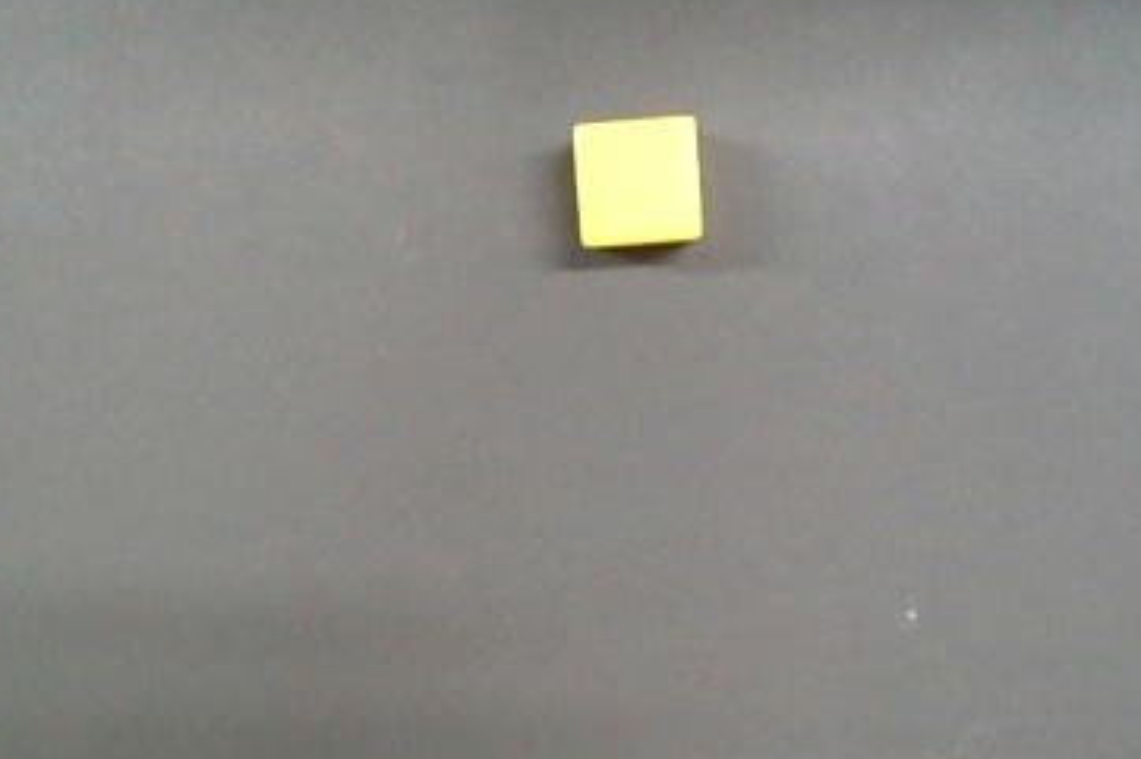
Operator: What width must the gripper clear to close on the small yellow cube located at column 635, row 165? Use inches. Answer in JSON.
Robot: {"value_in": 1.9}
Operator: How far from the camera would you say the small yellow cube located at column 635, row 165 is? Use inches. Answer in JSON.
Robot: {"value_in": 19.6}
